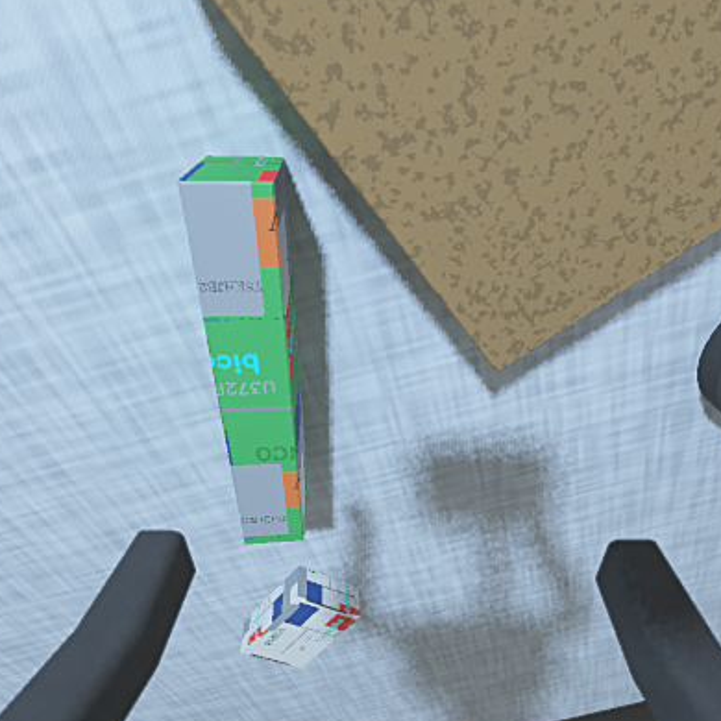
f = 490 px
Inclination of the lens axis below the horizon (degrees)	58
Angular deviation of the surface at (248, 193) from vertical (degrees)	87
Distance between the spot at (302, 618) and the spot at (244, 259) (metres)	0.259
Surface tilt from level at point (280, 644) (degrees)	0
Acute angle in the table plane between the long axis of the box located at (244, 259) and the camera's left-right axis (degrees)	90
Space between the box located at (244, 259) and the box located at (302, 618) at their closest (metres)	0.084
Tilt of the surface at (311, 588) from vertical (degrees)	0
